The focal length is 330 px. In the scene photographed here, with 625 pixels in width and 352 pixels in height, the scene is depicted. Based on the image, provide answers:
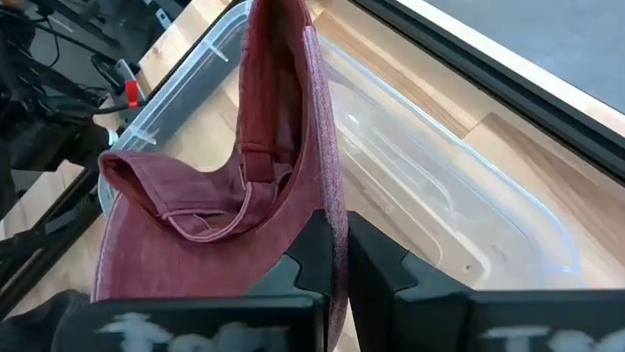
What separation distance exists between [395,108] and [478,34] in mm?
97

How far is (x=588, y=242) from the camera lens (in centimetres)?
22.7

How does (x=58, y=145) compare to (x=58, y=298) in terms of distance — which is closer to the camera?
(x=58, y=145)

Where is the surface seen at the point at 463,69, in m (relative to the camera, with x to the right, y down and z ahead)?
(0.137, -0.097, 0.293)

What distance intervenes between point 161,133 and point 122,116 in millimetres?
92

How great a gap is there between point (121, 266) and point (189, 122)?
311mm

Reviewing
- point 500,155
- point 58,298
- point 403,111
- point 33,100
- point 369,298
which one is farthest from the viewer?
point 58,298

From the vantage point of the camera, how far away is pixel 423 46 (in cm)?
32.1

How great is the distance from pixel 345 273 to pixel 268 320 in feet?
0.20

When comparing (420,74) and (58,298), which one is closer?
(420,74)

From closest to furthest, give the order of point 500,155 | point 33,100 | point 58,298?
point 500,155 < point 33,100 < point 58,298

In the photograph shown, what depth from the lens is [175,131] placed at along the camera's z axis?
46.1 cm

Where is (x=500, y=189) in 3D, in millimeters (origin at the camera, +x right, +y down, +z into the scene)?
(152, 11, 260)

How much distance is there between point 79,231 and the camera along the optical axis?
0.49 metres

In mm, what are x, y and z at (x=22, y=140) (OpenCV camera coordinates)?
(-315, -39, 350)

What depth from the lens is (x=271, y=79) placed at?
163 mm

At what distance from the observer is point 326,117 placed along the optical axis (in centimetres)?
10.8

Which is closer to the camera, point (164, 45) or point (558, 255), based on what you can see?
point (558, 255)

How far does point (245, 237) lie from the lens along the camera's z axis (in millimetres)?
174

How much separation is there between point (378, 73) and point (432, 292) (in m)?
0.31

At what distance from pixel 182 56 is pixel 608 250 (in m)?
0.54

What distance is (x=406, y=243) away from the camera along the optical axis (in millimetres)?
282

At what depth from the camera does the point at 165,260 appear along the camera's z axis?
184mm
